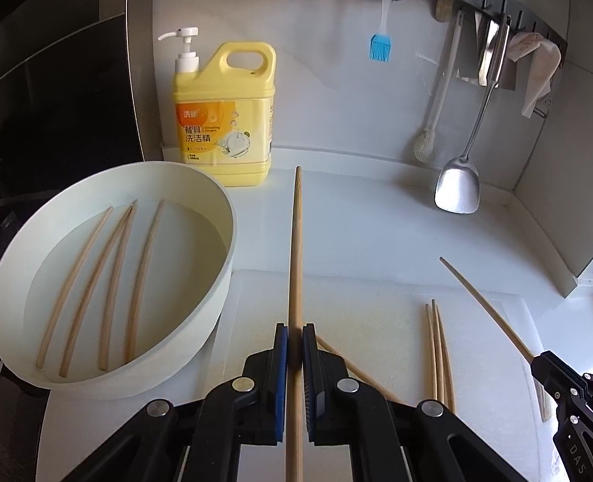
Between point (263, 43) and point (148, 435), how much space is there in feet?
1.246

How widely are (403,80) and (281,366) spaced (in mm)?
449

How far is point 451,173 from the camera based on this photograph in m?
0.388

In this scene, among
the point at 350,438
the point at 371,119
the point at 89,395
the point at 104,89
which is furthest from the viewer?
the point at 371,119

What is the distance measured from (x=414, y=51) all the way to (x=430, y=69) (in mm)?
41

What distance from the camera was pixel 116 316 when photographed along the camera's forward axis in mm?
207

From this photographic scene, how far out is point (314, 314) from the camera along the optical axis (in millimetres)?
248

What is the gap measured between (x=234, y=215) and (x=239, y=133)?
16.7 centimetres

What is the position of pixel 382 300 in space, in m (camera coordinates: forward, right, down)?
(0.266, 0.088, 0.060)

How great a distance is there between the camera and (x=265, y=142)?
0.368 meters

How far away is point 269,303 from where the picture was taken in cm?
25.2

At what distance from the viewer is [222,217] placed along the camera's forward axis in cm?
27.3

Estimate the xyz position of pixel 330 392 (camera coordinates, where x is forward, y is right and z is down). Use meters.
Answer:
(0.072, 0.010, 0.045)

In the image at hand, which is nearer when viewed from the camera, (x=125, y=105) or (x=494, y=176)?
(x=125, y=105)

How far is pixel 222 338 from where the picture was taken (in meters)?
0.220

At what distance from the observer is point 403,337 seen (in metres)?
0.235

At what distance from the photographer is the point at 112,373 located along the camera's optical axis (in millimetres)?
122

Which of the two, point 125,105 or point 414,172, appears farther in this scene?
point 414,172

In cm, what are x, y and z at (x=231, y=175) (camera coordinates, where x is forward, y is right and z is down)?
(39.0, -9.6, -9.8)

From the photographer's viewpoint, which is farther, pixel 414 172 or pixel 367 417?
pixel 414 172

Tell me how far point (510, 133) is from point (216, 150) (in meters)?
0.552

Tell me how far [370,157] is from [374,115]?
76mm

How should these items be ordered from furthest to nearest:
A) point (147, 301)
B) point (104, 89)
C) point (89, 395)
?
point (104, 89), point (147, 301), point (89, 395)
